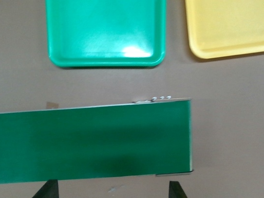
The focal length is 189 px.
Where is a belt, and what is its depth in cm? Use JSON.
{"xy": [77, 146], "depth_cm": 38.2}
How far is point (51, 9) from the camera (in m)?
0.395
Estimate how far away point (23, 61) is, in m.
0.429
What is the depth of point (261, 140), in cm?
45.0
